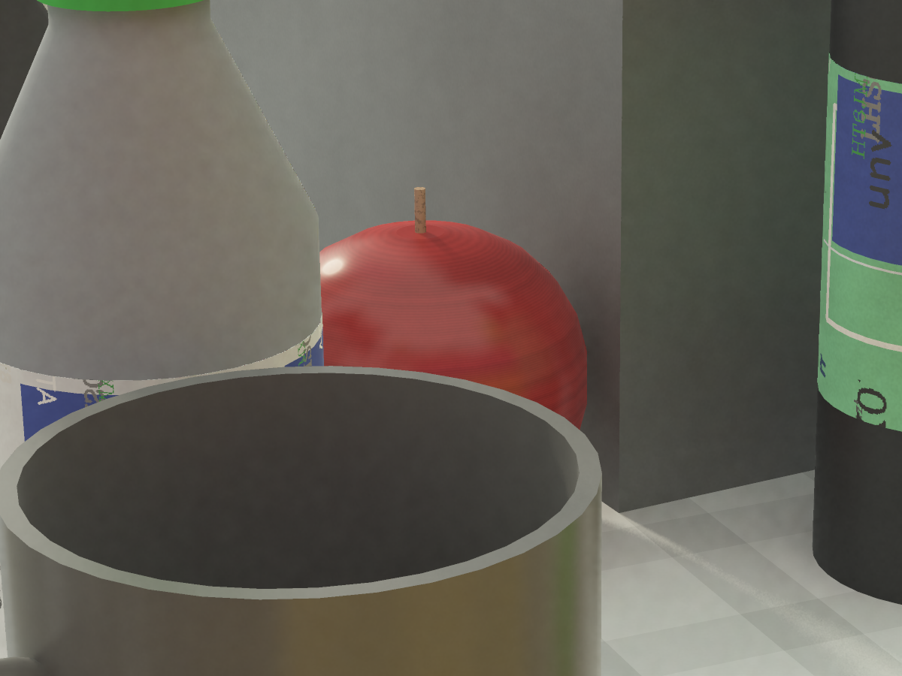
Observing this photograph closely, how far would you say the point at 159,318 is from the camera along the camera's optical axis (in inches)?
15.98

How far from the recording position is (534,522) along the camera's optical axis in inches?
14.74

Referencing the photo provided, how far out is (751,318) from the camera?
0.613 metres

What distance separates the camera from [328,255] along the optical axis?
1.931ft

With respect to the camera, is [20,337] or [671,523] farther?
[671,523]

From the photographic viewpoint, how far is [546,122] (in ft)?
2.009

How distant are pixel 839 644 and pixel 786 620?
1.5 centimetres

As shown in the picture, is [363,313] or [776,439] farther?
[776,439]

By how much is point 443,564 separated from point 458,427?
0.90 inches

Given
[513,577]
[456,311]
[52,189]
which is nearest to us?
[513,577]

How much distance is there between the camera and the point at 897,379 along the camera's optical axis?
547 mm

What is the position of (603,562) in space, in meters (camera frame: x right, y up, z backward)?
(0.034, -0.051, -0.586)

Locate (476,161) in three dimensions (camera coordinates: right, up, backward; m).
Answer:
(0.006, 0.044, -0.649)

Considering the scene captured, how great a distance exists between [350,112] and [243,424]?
0.335 metres

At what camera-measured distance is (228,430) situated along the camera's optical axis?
0.387 metres

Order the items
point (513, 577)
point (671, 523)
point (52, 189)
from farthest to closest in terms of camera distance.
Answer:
point (671, 523)
point (52, 189)
point (513, 577)

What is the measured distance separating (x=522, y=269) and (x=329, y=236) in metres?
0.167

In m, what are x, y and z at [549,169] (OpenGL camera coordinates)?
(0.023, 0.040, -0.615)

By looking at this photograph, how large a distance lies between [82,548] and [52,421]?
4.4 cm

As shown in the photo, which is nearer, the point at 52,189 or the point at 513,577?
the point at 513,577

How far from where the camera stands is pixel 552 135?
2.004ft

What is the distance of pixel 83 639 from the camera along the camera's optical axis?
1.064 ft

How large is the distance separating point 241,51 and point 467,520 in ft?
1.358
